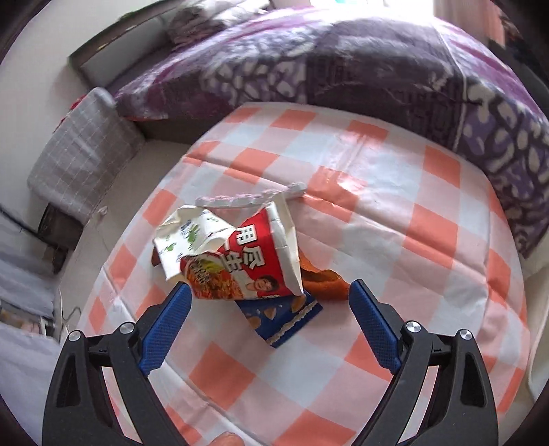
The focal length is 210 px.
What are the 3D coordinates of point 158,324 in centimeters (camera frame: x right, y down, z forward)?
(-4.6, 4.0, 7.1)

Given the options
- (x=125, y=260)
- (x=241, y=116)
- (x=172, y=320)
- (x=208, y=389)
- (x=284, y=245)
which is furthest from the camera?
(x=241, y=116)

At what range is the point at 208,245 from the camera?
146mm

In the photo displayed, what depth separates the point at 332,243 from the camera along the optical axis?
0.622 ft

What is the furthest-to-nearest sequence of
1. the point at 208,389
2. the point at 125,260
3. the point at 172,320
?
the point at 125,260, the point at 208,389, the point at 172,320

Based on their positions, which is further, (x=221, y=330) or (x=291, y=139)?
(x=291, y=139)

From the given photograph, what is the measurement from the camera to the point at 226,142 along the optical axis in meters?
0.305

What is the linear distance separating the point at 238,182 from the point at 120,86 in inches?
60.12

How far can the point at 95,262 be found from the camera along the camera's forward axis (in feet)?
2.339

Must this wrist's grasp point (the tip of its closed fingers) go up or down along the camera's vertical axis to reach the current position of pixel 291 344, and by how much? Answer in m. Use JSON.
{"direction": "down", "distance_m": 0.067}

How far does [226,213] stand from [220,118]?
383 millimetres

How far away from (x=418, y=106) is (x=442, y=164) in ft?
0.313

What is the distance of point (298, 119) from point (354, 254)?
221 millimetres

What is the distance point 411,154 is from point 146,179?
0.987 meters

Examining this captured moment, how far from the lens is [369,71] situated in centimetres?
22.2

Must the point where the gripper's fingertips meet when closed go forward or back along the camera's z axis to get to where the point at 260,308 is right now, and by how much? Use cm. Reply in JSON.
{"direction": "forward", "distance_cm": 3.8}

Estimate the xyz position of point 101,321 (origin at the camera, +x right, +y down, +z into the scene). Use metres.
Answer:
(-0.270, 0.151, 0.232)

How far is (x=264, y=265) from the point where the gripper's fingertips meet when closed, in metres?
0.014

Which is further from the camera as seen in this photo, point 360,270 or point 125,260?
point 125,260

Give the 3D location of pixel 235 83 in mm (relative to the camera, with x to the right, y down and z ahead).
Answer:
(-75, -309, 374)

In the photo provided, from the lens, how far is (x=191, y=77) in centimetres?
42.6

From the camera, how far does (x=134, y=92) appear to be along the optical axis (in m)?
0.654

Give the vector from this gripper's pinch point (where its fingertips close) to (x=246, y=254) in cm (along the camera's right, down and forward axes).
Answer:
(-1.6, -1.6, 0.9)

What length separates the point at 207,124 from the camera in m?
0.563

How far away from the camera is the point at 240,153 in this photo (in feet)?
0.912

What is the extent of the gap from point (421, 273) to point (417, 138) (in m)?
0.190
